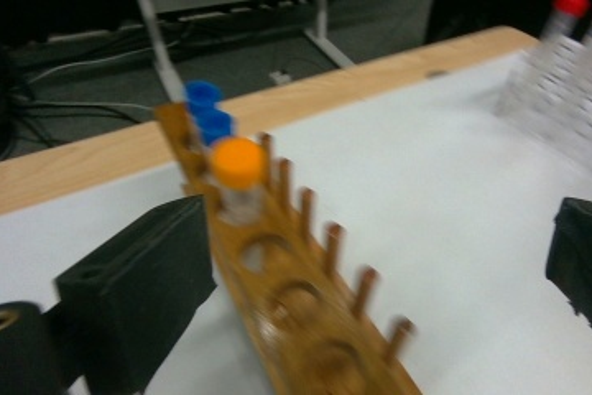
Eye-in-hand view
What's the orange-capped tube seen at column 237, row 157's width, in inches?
0.7 in
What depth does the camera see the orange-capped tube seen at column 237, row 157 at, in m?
0.146 m
